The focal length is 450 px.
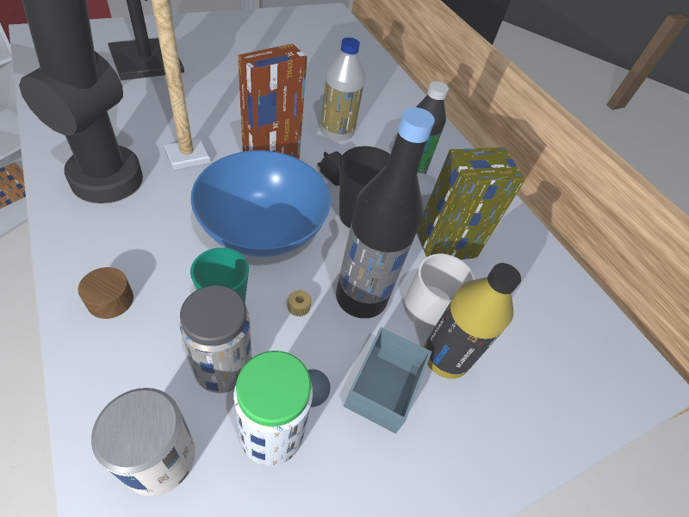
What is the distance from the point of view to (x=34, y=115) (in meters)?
0.770

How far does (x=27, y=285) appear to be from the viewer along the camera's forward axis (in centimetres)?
146.0

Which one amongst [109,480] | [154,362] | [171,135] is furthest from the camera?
[171,135]

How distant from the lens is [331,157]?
2.472 ft

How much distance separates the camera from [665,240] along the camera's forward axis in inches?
25.29

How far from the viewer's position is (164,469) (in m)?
0.401

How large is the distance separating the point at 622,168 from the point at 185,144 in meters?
0.680

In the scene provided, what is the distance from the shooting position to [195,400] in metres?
0.521

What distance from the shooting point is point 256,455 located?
1.505ft

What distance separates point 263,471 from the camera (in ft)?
1.591

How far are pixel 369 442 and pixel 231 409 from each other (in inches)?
6.49

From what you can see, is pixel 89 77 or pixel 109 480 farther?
pixel 89 77

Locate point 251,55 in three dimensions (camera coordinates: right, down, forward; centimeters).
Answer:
(-13.1, -28.5, 62.8)

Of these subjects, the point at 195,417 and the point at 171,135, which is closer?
the point at 195,417

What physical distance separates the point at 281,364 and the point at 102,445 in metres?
0.163

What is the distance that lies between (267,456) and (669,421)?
1.595m

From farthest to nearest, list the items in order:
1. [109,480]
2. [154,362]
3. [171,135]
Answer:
[171,135] > [154,362] > [109,480]

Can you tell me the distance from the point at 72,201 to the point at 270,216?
0.294 metres

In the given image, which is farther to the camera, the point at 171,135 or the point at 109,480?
the point at 171,135

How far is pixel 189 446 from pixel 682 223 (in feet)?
2.249

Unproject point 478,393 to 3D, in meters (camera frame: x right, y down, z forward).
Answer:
(0.173, 0.174, 0.575)

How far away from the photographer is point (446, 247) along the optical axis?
67.1 cm

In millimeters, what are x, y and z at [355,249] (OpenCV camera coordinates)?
(13, -11, 522)
